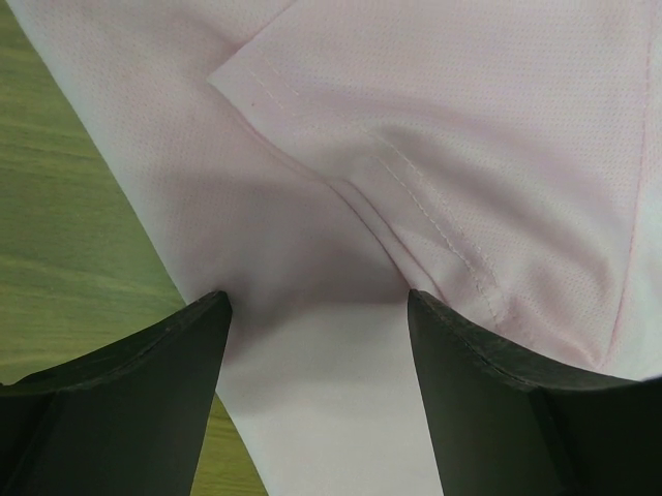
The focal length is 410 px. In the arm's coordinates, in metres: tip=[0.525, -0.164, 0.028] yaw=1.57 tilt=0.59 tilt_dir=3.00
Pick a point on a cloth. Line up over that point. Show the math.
Cloth: at (318, 159)
Going straight down, the gripper lands at: (317, 296)
Error right in the image ≈ 0.001 m
Error up in the image ≈ 0.050 m
Image right, in the arm's axes = (cos(yaw), sin(yaw)) = (cos(1.57), sin(1.57)) = (0.001, 1.000)
Image up, in the arm's axes = (-sin(yaw), cos(yaw)) = (-1.000, 0.001)
Move = error right × image right + error up × image up = 0.001 × (0.001, 1.000) + 0.050 × (-1.000, 0.001) = (-0.050, 0.001) m
New position = tip + move = (0.525, -0.164) + (-0.050, 0.001) = (0.475, -0.163) m
Length of the move = √((-0.050)² + 0.001²) = 0.050 m
Lined up to begin with (within 0.02 m)? 0.050 ≥ 0.02, so no
